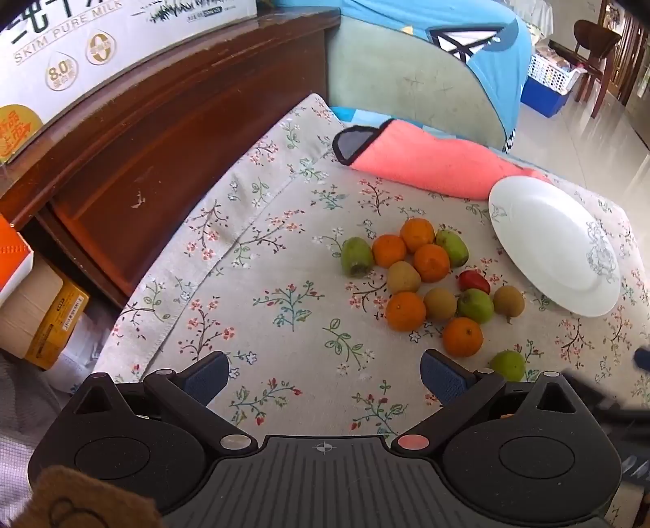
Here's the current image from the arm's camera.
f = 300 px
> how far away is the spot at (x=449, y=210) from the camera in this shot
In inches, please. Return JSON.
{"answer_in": 12.3}
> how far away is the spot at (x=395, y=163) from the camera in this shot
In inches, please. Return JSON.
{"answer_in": 12.6}
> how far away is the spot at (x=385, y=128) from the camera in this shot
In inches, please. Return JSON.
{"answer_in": 13.2}
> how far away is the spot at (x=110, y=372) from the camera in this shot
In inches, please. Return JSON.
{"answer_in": 8.0}
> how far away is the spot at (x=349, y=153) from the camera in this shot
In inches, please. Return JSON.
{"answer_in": 14.0}
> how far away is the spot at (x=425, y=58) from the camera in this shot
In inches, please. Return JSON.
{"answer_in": 13.6}
